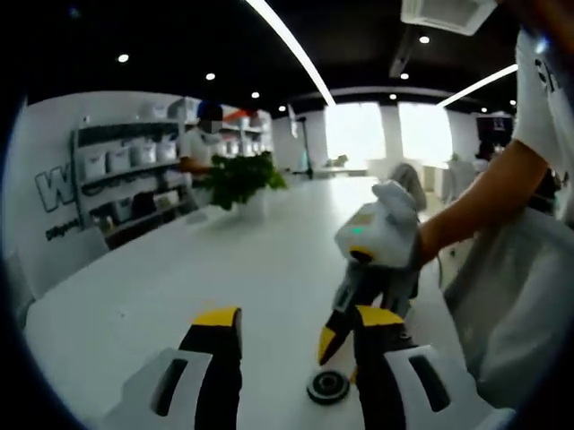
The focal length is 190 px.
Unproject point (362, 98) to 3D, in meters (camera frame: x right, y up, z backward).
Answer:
(1.910, 3.332, -4.210)

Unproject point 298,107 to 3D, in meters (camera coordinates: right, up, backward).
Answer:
(0.148, 3.289, -4.940)

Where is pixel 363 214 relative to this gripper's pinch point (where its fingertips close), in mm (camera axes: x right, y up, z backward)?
(60, 63, -48)

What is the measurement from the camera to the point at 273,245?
20.92 inches

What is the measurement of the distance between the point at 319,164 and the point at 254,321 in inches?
205.18

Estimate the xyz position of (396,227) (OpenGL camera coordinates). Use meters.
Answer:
(0.088, -0.007, -0.145)

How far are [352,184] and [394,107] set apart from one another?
4.37 meters

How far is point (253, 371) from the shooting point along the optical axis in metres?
0.17

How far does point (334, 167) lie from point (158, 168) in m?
3.47

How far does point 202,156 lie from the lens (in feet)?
4.38

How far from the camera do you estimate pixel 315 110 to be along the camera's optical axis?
4.80 metres

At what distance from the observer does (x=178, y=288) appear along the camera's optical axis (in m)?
0.35

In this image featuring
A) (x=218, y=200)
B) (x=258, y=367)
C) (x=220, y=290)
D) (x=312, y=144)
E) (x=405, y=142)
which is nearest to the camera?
(x=258, y=367)

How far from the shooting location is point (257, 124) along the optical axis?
390.3 cm

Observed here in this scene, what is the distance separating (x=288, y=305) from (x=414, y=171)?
3.134 feet

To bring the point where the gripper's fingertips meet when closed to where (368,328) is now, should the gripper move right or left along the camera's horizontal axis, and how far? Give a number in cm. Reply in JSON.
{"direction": "right", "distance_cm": 3.4}

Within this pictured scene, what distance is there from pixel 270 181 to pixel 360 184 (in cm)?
88.3

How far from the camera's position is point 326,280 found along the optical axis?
0.35 m

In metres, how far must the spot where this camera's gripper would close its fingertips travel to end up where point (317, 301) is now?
0.20

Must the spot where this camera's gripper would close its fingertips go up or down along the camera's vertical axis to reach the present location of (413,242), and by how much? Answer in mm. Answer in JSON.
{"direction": "up", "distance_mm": 38}

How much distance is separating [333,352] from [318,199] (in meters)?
0.90

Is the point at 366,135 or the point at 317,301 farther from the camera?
the point at 366,135

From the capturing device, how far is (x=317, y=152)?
16.652 ft

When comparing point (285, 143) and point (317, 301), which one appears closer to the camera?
point (317, 301)

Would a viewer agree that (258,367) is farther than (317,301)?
No

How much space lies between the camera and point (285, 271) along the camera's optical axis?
0.40m

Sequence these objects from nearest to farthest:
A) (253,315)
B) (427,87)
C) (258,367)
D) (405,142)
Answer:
(258,367)
(253,315)
(427,87)
(405,142)
